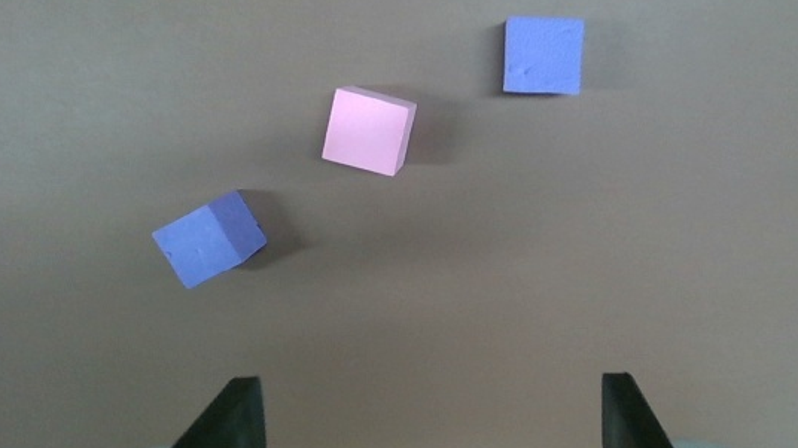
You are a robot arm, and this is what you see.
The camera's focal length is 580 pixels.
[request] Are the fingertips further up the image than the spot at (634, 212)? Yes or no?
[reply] no
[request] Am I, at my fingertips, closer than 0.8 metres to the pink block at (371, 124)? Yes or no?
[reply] yes
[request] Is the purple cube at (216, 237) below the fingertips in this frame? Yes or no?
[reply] no
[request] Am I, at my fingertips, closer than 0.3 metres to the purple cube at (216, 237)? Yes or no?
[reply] no
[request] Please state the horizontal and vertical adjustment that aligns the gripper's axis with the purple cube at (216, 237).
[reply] left by 0.206 metres, down by 0.034 metres
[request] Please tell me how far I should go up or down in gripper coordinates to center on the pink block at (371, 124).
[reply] up by 0.063 metres
